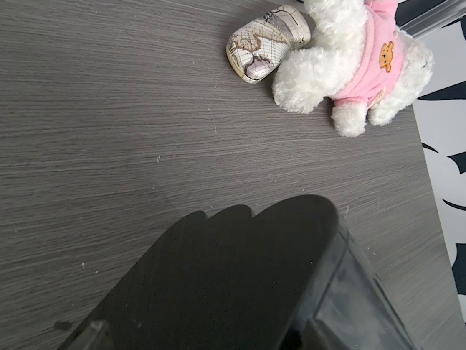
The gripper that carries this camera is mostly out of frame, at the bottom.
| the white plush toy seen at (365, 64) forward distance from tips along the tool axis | 35.2 cm |
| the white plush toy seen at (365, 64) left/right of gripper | Right |
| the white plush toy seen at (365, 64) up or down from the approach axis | Up |
